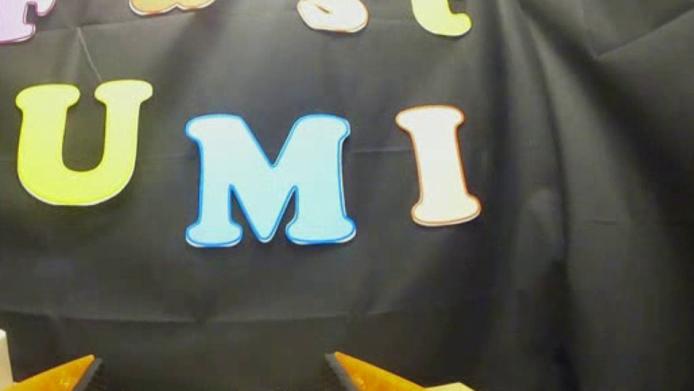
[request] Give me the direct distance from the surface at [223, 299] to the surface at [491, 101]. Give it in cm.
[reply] Roughly 76.4 centimetres in a straight line.
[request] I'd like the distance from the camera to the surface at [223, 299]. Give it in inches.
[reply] About 30.7 inches from the camera.
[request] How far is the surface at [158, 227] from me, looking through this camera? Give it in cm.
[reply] I'd estimate 78.0 centimetres.
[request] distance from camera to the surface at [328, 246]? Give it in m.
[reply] That's 0.840 metres.
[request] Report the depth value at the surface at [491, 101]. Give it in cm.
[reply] It's about 98.0 centimetres away.
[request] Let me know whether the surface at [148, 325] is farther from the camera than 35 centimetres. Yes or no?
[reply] yes
